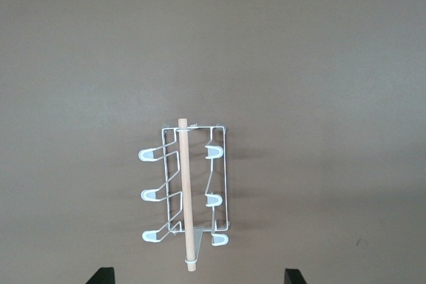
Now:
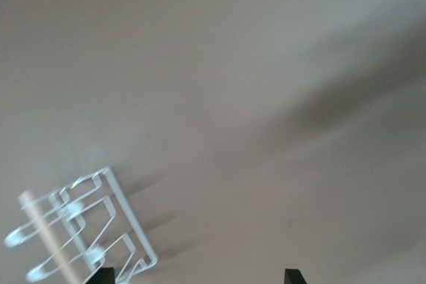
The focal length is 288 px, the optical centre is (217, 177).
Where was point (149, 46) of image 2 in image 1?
[310, 35]
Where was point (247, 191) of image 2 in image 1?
[335, 198]
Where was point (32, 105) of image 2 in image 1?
[181, 42]
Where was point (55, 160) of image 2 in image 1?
[179, 100]
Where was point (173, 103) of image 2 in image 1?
[308, 94]
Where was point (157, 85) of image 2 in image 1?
[301, 72]
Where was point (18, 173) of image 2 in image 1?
[139, 97]
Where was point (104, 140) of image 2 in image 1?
[231, 101]
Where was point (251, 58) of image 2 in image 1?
[393, 84]
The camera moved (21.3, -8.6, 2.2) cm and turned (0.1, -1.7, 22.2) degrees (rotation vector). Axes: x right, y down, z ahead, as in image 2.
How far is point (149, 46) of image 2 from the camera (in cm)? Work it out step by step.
Same point in image 1: (310, 35)
Lens distortion: small
Without the rotation = (310, 35) rotated by (-0.1, 1.7, -22.2) degrees = (258, 8)
Parallax in x = 258 − 149 = 109 px
Pixels from centre = 258 − 217 = 41 px
Depth = (focal length × move right − pixels from centre × move ahead) / parallax = (288 × 21.3 − 41 × 2.2) / 109 = (6134.4 − 90.2) / 109 = 6044.2 / 109 = 55.5 cm
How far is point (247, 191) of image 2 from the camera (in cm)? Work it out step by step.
Same point in image 1: (335, 198)
Lens distortion: small
Without the rotation = (335, 198) rotated by (-0.1, 1.7, -22.2) degrees = (344, 150)
Parallax in x = 344 − 247 = 97 px
Pixels from centre = 344 − 217 = 127 px
Depth = (focal length × move right − pixels from centre × move ahead) / parallax = (288 × 21.3 − 127 × 2.2) / 97 = (6134.4 − 279.4) / 97 = 5855 / 97 = 60.4 cm
